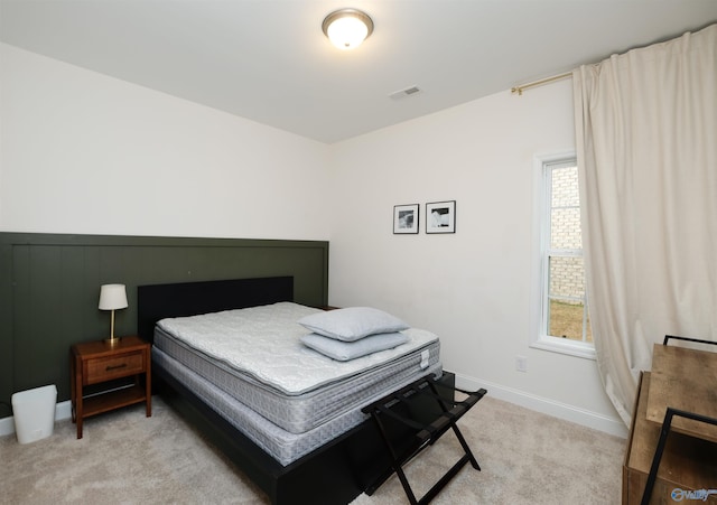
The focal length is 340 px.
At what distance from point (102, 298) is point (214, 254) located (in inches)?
41.3

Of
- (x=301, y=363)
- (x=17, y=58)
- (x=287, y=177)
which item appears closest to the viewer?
(x=301, y=363)

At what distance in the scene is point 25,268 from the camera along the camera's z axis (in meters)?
2.41

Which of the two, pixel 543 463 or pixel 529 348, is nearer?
pixel 543 463

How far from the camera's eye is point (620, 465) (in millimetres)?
2074

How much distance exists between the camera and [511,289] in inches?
114

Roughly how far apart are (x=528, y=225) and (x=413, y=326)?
4.92 ft

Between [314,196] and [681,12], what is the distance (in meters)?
3.47

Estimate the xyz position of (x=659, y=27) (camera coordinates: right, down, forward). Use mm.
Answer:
(1832, -1371, 2053)

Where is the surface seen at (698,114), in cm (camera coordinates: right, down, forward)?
(206, -84, 205)

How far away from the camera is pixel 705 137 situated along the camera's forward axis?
2.03 m

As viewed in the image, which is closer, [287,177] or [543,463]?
[543,463]

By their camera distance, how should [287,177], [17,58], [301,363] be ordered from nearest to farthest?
[301,363], [17,58], [287,177]

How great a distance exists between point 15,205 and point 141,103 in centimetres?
122

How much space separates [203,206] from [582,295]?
136 inches

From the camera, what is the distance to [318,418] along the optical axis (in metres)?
1.66

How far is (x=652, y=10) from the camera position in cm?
191

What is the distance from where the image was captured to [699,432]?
39.9 inches

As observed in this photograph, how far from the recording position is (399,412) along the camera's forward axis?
1.99 meters

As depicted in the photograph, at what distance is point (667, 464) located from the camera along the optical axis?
120 centimetres

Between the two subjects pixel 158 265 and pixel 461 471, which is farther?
pixel 158 265

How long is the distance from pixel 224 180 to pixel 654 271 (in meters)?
3.65

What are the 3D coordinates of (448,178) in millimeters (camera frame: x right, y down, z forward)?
(885, -725, 3307)
